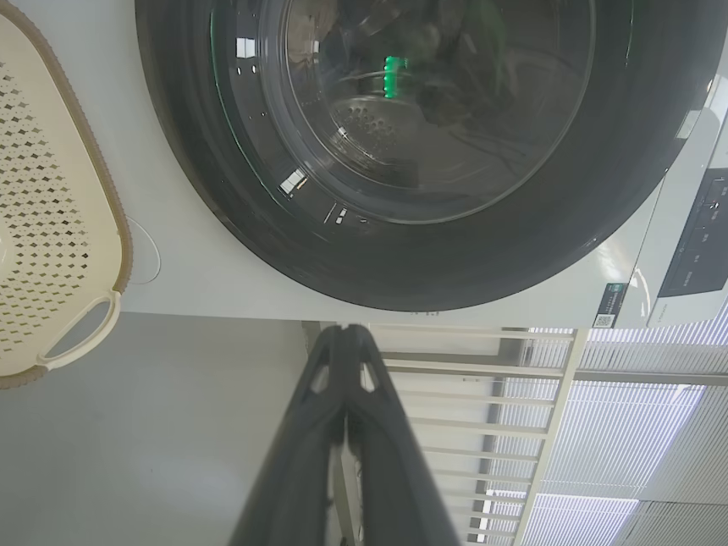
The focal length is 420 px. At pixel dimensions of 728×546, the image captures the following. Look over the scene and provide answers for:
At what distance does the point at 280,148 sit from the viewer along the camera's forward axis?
1.338 ft

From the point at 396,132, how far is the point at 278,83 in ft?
0.416

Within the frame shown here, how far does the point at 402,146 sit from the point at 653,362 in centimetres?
144.7

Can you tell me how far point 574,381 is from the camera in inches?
59.72

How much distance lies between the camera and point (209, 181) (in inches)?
15.29

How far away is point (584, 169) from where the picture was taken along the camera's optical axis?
357mm

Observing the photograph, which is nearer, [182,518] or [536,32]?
[536,32]

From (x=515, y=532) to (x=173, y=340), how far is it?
201.3 cm

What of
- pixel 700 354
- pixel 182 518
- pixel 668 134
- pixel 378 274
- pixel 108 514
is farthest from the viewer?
pixel 700 354

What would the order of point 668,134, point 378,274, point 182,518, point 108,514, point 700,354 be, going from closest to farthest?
point 668,134
point 378,274
point 108,514
point 182,518
point 700,354

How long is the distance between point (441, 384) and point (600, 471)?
2.549 feet

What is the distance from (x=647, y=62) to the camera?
1.000ft

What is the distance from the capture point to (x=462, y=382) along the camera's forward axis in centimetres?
162.7

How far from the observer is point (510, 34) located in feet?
1.154

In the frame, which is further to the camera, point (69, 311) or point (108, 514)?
point (108, 514)

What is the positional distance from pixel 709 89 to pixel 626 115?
0.057 meters

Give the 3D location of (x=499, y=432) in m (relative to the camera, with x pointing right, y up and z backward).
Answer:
(0.528, -0.624, -1.638)

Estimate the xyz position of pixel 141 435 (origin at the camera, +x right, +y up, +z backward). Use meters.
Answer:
(-0.359, -0.264, -0.664)

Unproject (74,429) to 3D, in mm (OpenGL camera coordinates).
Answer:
(-378, -206, -530)

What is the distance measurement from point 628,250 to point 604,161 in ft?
0.379

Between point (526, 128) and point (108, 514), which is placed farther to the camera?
point (108, 514)

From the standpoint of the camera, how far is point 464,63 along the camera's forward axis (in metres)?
0.376

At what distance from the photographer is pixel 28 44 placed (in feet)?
1.069
